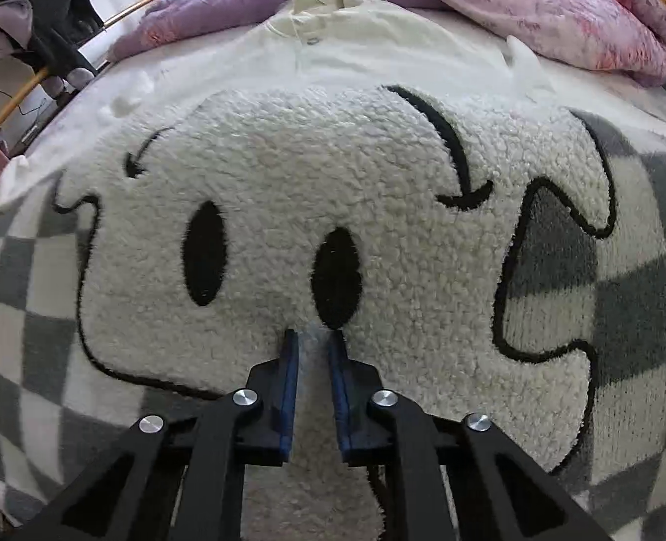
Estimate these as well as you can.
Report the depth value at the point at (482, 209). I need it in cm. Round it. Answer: about 10 cm
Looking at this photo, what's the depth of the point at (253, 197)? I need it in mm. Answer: about 109 mm
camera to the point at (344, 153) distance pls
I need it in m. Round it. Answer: about 0.10 m
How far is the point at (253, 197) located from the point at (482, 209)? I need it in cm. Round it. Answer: about 8 cm
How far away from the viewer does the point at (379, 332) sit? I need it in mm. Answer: about 103 mm
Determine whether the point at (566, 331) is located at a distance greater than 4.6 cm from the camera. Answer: yes
